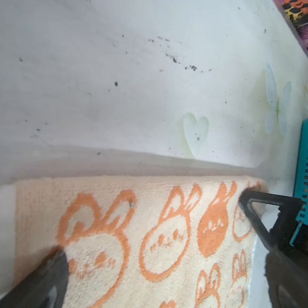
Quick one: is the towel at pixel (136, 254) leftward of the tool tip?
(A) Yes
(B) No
A
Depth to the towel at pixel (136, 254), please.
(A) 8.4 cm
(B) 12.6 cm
B
